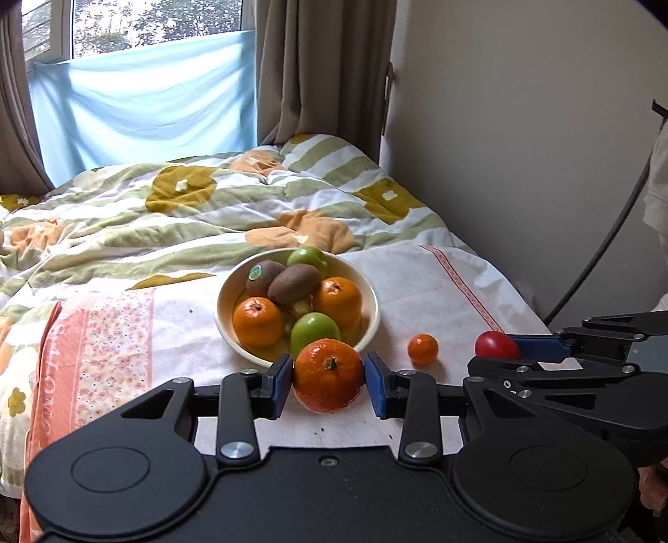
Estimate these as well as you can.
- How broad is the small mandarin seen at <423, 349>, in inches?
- About 1.5 inches across.
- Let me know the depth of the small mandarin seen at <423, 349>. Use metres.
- 0.338 metres, roughly.
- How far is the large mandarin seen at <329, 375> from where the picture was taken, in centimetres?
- That's 13.3 centimetres.
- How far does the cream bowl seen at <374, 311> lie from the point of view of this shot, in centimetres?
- 36.5 centimetres, roughly.
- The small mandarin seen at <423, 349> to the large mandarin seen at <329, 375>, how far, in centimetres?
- Roughly 23.3 centimetres in a straight line.
